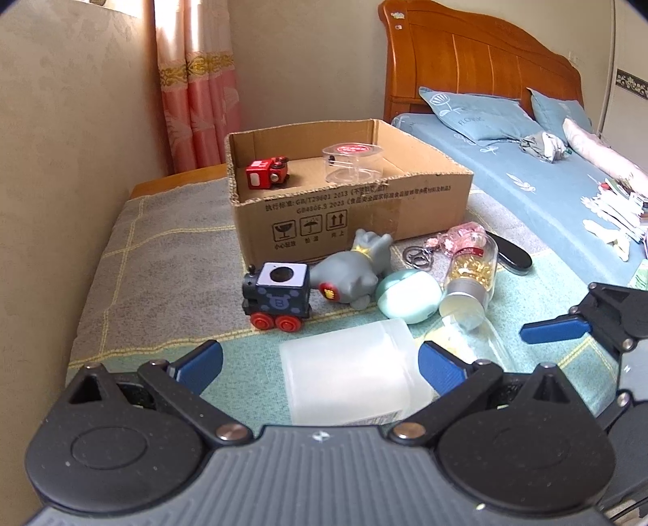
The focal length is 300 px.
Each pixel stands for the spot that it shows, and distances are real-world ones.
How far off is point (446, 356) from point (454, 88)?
61.61 inches

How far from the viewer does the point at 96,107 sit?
12.27 inches

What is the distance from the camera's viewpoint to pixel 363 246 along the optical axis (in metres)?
0.254

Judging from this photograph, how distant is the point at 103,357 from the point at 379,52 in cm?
158.7

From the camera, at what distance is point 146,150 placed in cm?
54.9

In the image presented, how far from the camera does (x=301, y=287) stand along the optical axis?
0.205 meters

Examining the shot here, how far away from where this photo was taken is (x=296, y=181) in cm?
39.7

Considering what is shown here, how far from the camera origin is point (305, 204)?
0.248 meters

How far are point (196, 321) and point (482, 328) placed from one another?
0.249m

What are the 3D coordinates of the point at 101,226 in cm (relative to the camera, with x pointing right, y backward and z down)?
(-30.2, -33.4, -6.2)

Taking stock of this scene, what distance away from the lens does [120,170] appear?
1.352ft

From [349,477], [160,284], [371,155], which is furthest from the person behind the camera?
[371,155]

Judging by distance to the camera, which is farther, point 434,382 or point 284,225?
point 284,225

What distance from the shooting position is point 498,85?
3.977ft

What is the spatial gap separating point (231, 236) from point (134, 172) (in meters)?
0.330

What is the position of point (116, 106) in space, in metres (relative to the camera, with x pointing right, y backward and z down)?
(-0.359, -0.383, -0.292)

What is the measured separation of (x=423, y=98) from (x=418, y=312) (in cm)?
133.4

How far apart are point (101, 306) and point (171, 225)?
13.8 centimetres

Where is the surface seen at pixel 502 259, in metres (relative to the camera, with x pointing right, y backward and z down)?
(0.201, -0.291, -0.014)

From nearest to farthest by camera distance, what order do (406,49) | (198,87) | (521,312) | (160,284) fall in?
(521,312), (160,284), (198,87), (406,49)

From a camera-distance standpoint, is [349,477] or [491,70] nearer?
[349,477]

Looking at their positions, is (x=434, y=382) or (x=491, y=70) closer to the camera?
(x=434, y=382)

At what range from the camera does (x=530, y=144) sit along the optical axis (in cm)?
93.3
